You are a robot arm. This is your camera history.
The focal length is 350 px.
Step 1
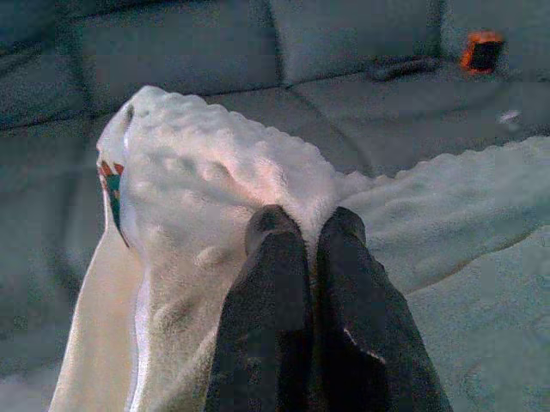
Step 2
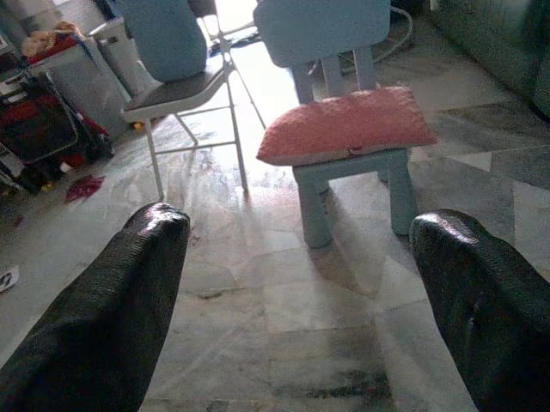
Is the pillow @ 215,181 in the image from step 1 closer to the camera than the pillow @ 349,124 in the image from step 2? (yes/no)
Yes.
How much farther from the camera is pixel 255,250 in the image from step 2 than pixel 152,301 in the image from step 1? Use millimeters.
1037 mm.
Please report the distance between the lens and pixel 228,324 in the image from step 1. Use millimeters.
~61 mm.
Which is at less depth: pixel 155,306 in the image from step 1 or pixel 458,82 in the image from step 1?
Pixel 155,306 in the image from step 1.
